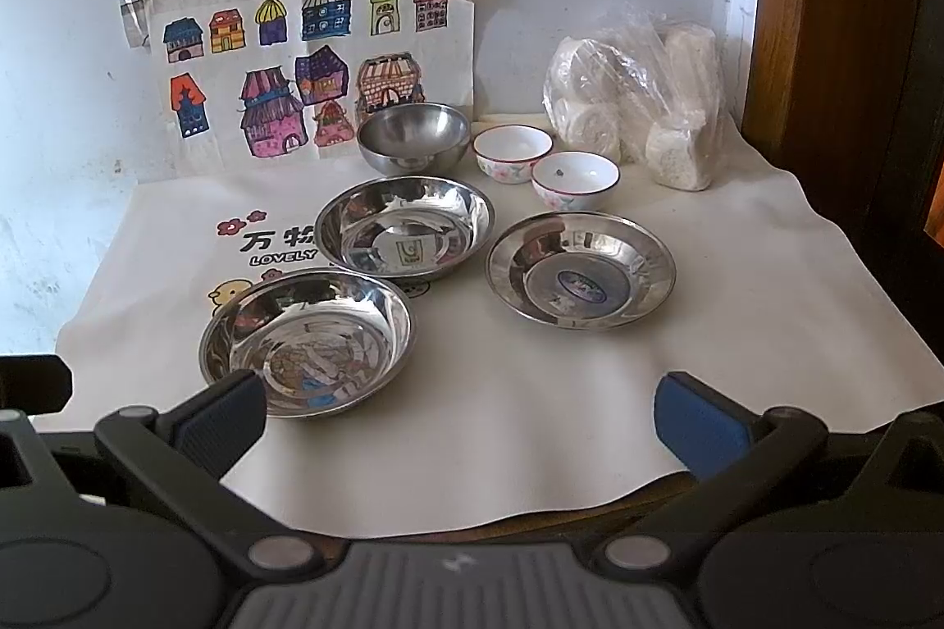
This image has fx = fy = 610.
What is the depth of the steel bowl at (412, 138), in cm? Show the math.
Real size: about 12.5 cm
Opposite edges: (358, 146), (470, 130)
Apparent size = sqrt((470 - 358)^2 + (146 - 130)^2) = 113 px
Depth = focal length * real size / apparent size = 610 * 12.5 / 113 = 67.5 cm
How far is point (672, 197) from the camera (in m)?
0.62
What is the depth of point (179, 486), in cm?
6.5
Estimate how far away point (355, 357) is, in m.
0.45
